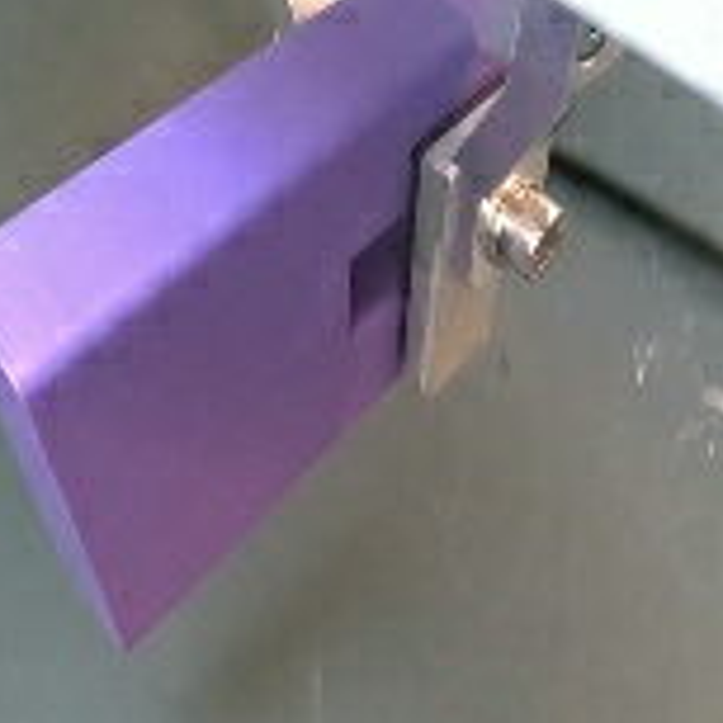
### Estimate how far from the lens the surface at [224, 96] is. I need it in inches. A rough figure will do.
Maybe 5 inches.

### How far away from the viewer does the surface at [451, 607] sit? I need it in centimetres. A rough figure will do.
Estimated at 19 centimetres.

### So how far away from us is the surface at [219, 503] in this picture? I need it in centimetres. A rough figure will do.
Around 14 centimetres.

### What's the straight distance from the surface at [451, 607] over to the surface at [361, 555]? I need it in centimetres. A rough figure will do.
Looks like 3 centimetres.

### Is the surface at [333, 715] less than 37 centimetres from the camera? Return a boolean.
True

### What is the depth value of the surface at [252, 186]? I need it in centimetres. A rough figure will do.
Maybe 12 centimetres.

